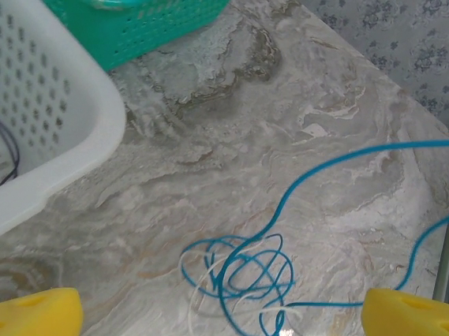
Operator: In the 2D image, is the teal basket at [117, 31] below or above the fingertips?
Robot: above
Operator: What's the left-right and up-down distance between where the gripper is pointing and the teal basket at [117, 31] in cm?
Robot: 8.1 centimeters left and 8.0 centimeters up
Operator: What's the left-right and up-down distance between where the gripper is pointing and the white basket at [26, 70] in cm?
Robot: 11.6 centimeters left and 5.7 centimeters up
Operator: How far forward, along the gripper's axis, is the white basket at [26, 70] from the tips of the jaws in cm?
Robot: 12.5 centimeters
